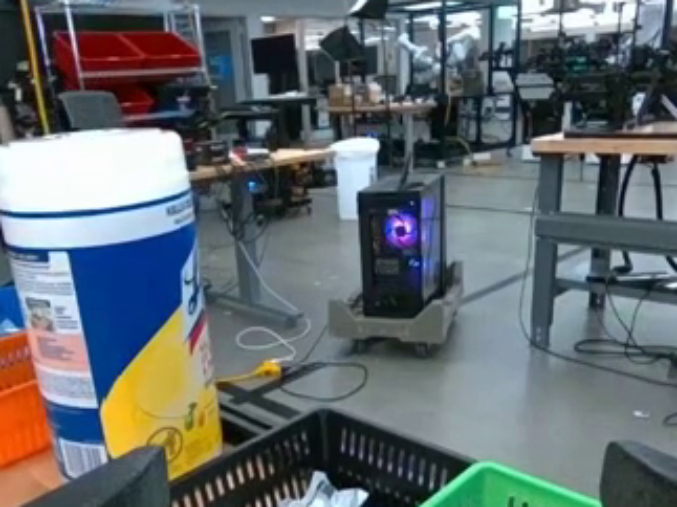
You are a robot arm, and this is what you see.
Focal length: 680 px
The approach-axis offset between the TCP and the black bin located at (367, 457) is 24.2 cm.
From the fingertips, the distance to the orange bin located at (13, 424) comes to 40.6 cm.
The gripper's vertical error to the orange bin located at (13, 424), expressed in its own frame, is 14.8 cm down.
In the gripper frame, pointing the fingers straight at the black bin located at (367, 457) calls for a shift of 1.6 cm right and 13.4 cm down.
